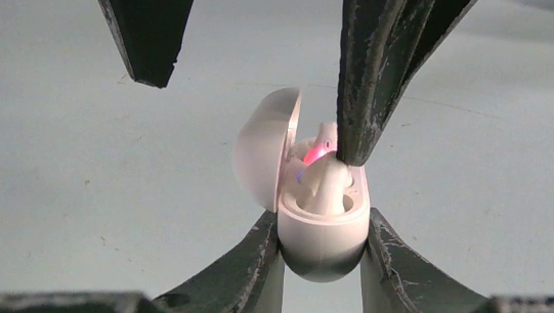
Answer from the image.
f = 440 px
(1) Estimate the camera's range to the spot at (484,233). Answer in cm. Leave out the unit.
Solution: 36
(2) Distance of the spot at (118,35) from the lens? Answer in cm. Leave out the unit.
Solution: 13
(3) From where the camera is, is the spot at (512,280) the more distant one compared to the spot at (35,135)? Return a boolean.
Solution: False
